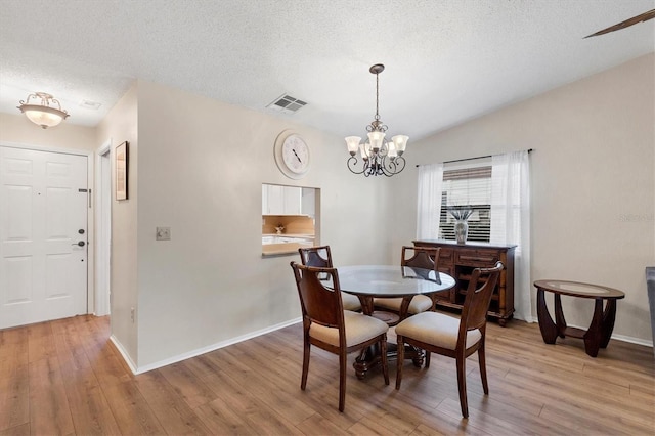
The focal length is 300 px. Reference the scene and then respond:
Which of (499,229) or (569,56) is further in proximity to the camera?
(499,229)

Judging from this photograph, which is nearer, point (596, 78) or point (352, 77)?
point (352, 77)

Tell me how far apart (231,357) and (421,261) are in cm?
216

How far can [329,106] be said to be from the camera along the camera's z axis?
3383mm

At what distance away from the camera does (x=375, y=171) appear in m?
2.69

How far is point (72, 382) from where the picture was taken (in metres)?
2.30

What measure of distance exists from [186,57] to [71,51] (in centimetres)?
78

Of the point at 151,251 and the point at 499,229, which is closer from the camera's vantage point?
the point at 151,251

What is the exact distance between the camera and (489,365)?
2.61 meters

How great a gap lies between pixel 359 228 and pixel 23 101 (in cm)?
407

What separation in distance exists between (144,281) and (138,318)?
11.9 inches

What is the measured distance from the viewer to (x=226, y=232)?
300 centimetres

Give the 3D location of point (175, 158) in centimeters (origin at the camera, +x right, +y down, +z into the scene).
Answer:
(-135, -53, 265)

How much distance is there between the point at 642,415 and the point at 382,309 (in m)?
1.87

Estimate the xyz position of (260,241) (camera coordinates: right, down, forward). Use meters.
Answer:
(-0.74, 0.25, 3.29)

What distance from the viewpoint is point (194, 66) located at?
2422mm

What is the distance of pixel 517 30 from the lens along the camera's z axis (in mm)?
2402

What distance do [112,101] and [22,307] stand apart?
263cm

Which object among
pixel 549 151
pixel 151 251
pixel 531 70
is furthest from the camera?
pixel 549 151

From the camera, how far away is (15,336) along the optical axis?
315 cm

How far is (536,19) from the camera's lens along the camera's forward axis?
231cm

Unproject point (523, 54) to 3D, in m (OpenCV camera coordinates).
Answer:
(1.81, -1.51, 2.75)

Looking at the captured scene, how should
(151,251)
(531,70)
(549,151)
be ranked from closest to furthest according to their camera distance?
1. (151,251)
2. (531,70)
3. (549,151)
